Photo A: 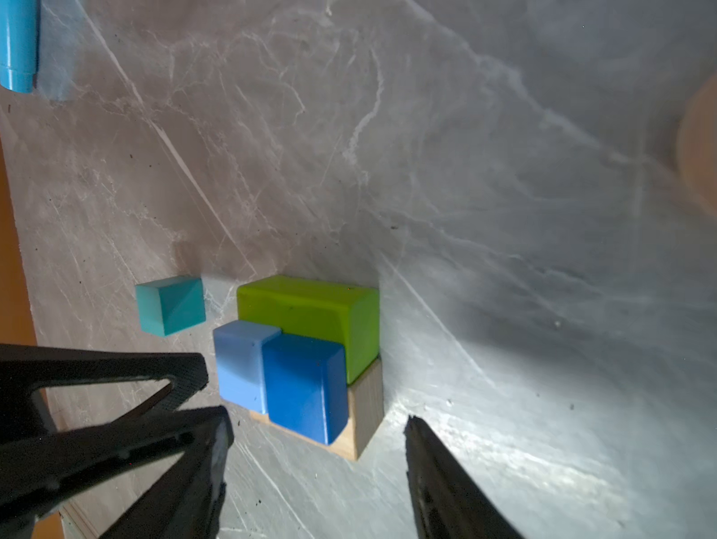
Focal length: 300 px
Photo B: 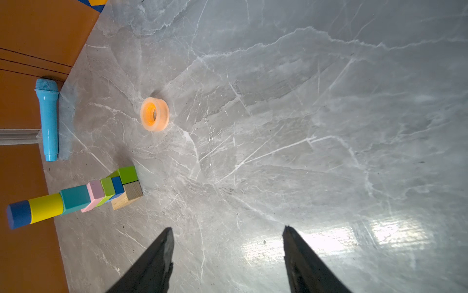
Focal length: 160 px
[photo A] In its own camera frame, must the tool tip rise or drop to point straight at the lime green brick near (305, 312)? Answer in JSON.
{"result": "up"}

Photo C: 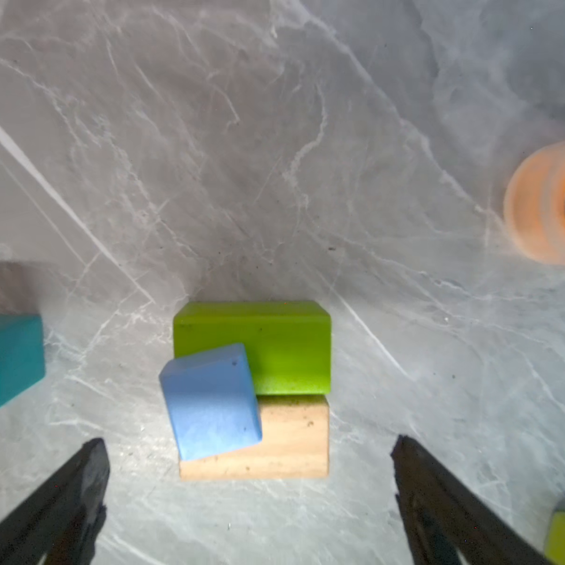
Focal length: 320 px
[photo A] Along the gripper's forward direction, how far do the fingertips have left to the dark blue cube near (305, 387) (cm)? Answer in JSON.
{"result_cm": 1.6}

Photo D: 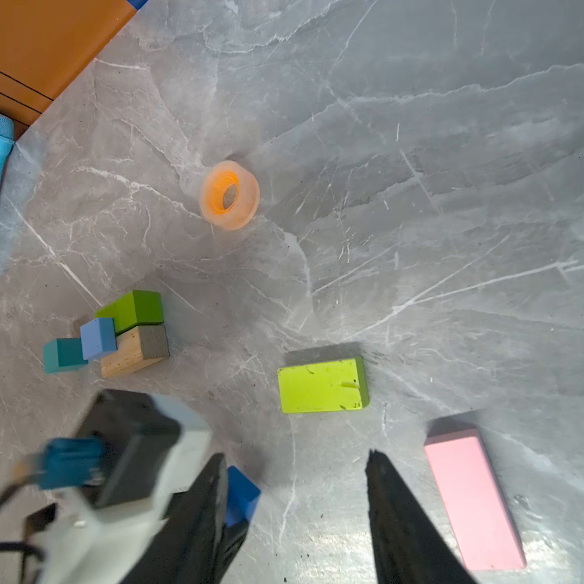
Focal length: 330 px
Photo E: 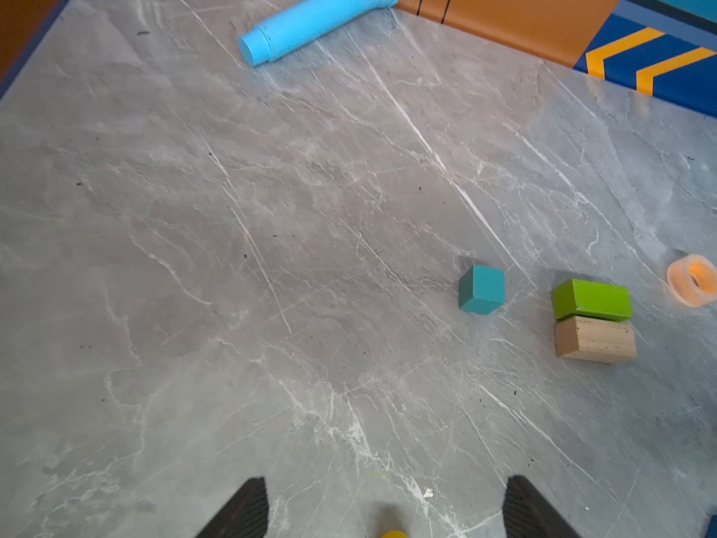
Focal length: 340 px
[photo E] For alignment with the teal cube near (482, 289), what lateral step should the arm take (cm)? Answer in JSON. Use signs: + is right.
{"right_cm": 8.4}

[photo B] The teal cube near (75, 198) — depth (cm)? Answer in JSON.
{"result_cm": 25.1}

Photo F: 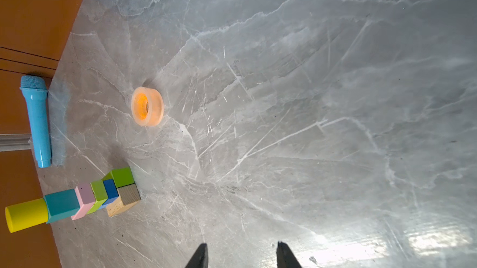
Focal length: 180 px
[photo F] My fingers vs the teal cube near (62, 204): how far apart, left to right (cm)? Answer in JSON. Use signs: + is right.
{"right_cm": -24.4}

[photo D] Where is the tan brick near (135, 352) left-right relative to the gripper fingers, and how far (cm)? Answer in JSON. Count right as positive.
{"right_cm": -14.1}

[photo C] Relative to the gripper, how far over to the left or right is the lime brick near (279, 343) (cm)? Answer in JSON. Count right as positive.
{"right_cm": 1.2}

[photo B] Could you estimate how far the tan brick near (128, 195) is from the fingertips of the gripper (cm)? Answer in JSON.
{"result_cm": 27.5}

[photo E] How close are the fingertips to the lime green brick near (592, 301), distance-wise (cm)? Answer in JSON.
{"result_cm": 29.3}

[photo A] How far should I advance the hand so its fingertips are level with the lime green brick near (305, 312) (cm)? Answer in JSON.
{"result_cm": 3.8}

